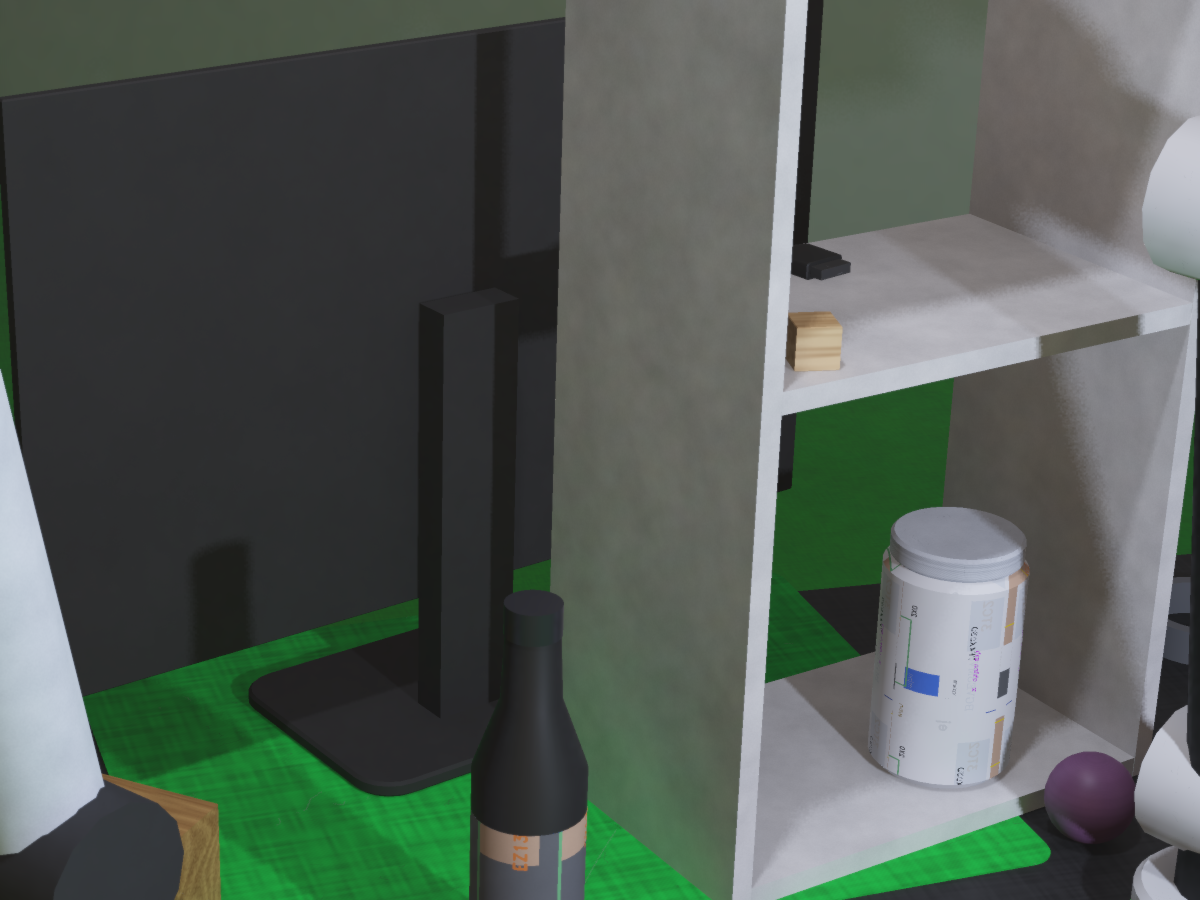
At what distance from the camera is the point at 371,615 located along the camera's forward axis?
3447 mm

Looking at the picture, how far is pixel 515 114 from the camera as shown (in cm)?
152.4

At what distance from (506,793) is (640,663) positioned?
0.204 m

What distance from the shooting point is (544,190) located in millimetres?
1557

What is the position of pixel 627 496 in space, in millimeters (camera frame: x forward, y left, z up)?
(1438, -16, -26)

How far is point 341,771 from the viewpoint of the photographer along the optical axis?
155.3 centimetres

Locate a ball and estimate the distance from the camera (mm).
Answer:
(1090, 797), 1485 mm

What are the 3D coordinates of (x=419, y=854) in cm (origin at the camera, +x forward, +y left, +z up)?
(147.8, 10.5, -23.5)

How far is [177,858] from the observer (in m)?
1.192

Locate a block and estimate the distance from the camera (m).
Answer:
(813,341), 1.340 m

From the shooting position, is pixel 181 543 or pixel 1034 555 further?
pixel 1034 555

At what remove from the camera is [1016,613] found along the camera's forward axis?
1508 mm

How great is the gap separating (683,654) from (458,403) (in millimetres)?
225

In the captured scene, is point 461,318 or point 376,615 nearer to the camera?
point 461,318

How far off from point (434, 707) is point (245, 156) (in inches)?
15.40

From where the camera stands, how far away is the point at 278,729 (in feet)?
5.282

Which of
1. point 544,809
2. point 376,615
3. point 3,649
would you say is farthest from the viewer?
point 376,615

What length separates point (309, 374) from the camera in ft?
4.896

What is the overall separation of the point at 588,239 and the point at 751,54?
7.70 inches
